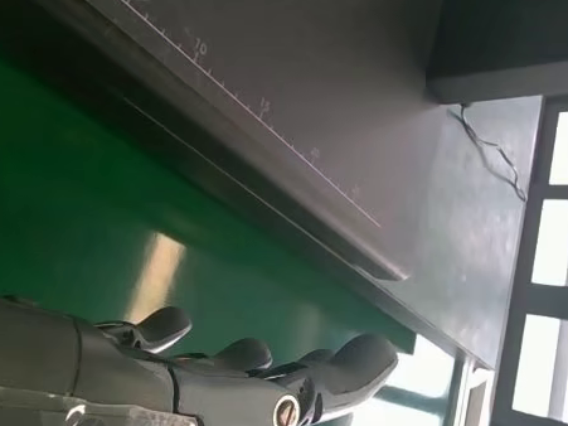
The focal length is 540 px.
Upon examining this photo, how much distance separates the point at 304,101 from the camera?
0.289 meters

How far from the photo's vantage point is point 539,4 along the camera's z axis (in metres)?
0.371

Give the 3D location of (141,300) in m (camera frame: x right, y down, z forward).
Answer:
(-0.083, 0.051, 0.310)

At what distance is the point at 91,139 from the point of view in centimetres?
27.9

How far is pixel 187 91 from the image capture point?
9.06 inches

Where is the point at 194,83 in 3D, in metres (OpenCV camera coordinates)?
(-0.039, -0.055, 0.231)

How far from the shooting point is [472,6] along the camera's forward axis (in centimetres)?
40.2

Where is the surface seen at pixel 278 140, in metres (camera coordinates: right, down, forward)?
(-0.003, -0.036, 0.274)

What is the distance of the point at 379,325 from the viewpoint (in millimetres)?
532

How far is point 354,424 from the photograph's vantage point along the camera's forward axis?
0.531m

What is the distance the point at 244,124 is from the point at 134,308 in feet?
0.421

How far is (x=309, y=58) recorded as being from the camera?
292mm

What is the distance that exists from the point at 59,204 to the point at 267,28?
136mm

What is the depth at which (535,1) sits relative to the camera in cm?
37.3
